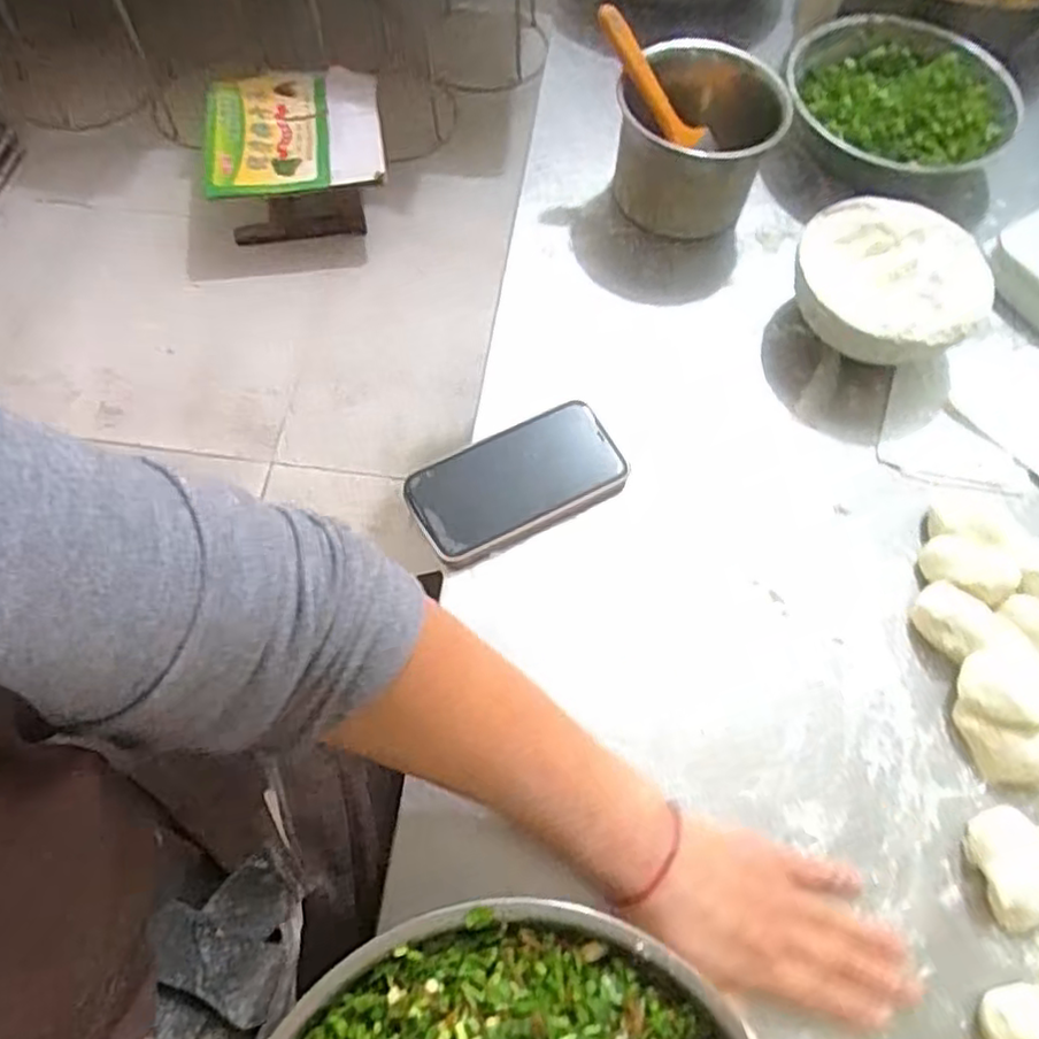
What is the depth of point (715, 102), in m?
0.577
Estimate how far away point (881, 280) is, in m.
0.540
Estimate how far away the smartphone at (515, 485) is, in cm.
52.3
